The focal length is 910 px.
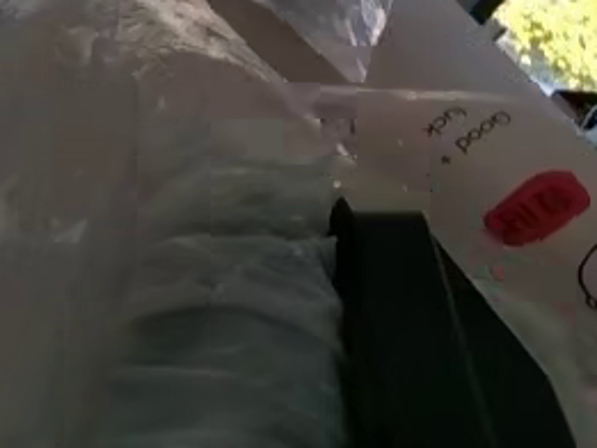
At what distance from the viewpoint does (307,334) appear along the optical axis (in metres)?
0.070

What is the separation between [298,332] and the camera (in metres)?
0.070

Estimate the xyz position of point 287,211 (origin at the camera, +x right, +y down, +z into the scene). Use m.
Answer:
(-0.001, -0.001, 0.079)

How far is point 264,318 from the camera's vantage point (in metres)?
0.070

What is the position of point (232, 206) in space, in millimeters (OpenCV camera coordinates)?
(-6, -2, 79)

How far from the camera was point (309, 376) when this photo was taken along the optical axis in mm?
68

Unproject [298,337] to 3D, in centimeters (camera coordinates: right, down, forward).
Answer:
(0.0, 0.8, 6.9)

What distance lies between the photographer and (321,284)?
7.3cm

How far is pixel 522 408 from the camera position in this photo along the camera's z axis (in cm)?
6.7

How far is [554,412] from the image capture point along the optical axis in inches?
2.70

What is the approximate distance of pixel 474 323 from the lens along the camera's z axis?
0.073m

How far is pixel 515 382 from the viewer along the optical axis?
0.069m
